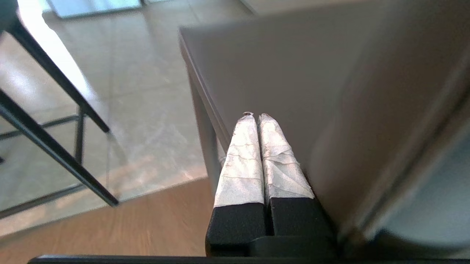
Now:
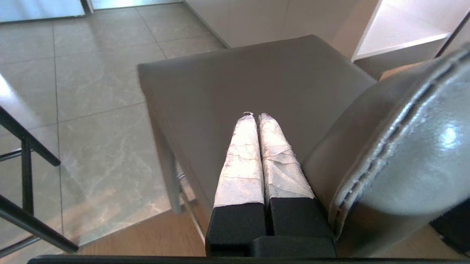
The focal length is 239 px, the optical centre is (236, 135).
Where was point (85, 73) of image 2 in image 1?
[136, 56]
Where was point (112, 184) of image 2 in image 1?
[151, 151]
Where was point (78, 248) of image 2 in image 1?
[118, 202]
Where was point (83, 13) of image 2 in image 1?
[139, 4]
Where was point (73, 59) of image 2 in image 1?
[128, 44]
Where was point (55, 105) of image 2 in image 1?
[109, 82]
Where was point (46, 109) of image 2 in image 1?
[102, 86]
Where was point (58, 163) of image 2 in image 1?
[107, 130]
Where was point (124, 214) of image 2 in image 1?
[159, 178]
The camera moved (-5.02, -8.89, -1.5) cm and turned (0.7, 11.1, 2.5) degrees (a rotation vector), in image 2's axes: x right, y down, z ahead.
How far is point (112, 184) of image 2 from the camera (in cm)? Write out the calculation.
Match in image 1: (151, 151)
Lens distortion: small
Corrected for the turn = (151, 151) rotated by (-0.7, -11.1, -2.5) degrees = (95, 161)
Disparity in y = 161 - 184 = -23 px
Pixels from centre = 161 - 135 = 26 px
Depth = (focal length * move down - pixels from centre * move ahead) / disparity = (239 * (-8.89) - 26 * (-1.5)) / (-23) = (-2124.71 - (-39)) / (-23) = -2085.71 / (-23) = 90.7 cm
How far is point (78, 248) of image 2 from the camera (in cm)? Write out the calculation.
Match in image 1: (118, 202)
Lens distortion: small
Corrected for the turn = (118, 202) rotated by (-0.7, -11.1, -2.5) degrees = (57, 221)
Disparity in y = 221 - 248 = -27 px
Pixels from centre = 221 - 135 = 86 px
Depth = (focal length * move down - pixels from centre * move ahead) / disparity = (239 * (-8.89) - 86 * (-1.5)) / (-27) = (-2124.71 - (-129)) / (-27) = -1995.71 / (-27) = 73.9 cm
